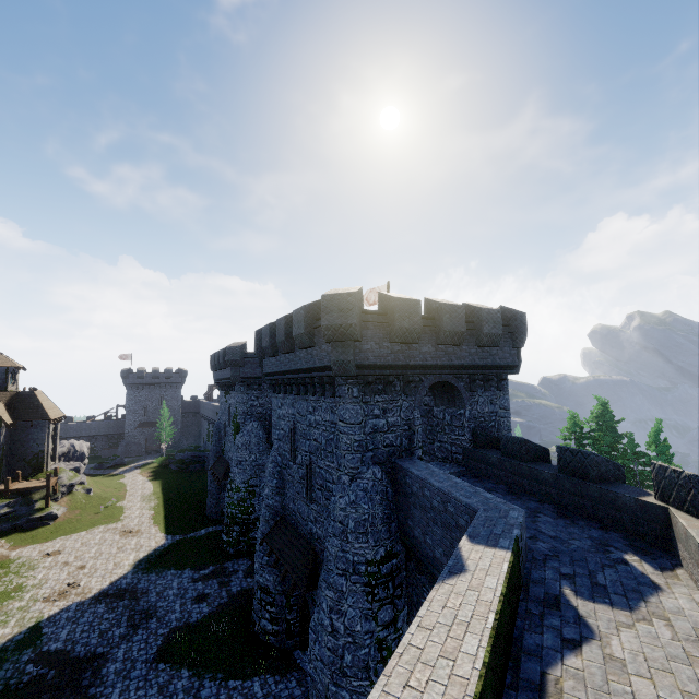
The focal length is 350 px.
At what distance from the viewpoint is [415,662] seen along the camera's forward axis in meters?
3.99

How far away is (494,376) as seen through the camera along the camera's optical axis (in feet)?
58.5

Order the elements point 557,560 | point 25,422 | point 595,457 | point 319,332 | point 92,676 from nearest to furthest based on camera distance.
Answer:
point 557,560 → point 595,457 → point 319,332 → point 92,676 → point 25,422

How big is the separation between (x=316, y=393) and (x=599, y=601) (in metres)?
11.6

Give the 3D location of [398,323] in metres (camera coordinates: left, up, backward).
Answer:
(-1.93, 1.02, -13.85)

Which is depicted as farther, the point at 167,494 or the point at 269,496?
the point at 167,494

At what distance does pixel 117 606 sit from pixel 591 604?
2649cm

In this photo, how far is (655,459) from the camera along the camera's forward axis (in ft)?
118

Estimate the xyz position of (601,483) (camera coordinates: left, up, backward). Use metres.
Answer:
(-7.51, -3.99, -10.43)

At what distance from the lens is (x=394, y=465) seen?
14.2 meters

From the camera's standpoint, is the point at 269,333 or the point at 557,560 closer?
the point at 557,560

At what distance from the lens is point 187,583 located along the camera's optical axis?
24219 millimetres

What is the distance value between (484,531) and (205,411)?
67.7 metres

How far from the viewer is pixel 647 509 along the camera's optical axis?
8875 mm

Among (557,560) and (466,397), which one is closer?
(557,560)

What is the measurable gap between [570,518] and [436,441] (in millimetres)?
7962

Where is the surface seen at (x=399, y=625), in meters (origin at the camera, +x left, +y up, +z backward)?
(-1.82, -10.07, -12.77)

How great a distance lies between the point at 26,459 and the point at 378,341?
146 feet

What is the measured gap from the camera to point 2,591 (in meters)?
23.1

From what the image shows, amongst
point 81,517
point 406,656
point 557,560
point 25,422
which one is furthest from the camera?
point 25,422

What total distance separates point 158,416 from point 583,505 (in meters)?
69.8

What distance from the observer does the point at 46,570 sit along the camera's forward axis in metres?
25.6

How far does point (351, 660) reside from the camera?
11.8 m
